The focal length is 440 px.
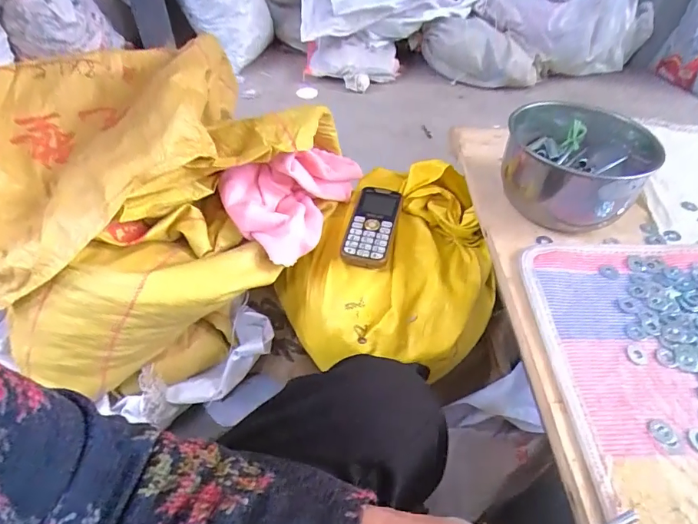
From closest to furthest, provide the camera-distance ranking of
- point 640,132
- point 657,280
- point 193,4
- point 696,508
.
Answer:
1. point 696,508
2. point 657,280
3. point 640,132
4. point 193,4

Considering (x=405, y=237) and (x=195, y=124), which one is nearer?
(x=195, y=124)

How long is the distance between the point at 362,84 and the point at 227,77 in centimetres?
106.6

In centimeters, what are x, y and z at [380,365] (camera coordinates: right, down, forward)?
(3.0, 9.6, 40.1)

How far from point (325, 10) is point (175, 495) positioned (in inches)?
55.57

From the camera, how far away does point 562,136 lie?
546mm

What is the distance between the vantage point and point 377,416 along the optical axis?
40.5 cm

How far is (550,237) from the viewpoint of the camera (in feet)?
1.544

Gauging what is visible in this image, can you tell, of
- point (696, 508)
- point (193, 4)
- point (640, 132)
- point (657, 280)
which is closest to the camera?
point (696, 508)

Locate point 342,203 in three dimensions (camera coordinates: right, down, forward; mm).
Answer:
(-6, -79, 594)

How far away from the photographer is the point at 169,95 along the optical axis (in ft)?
1.448

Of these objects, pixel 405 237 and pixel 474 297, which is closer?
pixel 474 297

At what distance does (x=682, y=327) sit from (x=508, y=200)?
0.240 metres

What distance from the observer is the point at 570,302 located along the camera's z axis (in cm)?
40.4

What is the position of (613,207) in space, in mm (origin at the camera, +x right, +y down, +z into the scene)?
(294, -60, 458)

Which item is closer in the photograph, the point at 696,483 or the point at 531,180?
the point at 696,483

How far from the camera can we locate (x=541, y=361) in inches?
14.64

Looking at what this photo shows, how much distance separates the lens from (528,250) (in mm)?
456

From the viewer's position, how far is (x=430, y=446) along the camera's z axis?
40.0 centimetres

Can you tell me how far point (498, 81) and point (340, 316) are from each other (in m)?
2.015

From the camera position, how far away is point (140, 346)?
515mm

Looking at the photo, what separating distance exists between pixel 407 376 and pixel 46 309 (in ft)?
1.216

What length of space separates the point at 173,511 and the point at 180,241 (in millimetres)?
310
